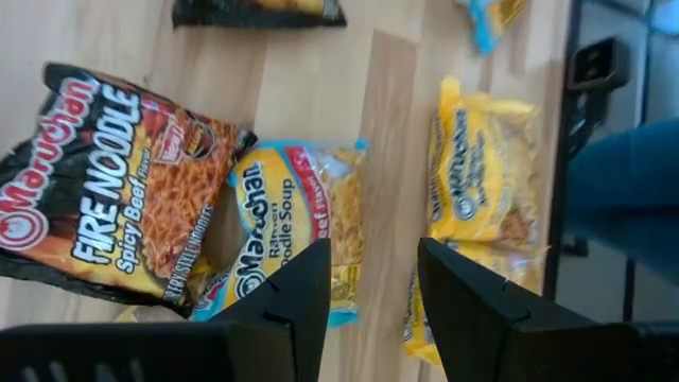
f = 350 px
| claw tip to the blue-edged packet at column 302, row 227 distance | 12.6 centimetres |
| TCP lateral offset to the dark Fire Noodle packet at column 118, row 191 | 13.6 centimetres to the left |
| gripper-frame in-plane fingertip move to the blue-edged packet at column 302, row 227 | 3.7 centimetres to the left / 4.4 centimetres down |
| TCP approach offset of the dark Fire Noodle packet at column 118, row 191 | 8.4 centimetres |
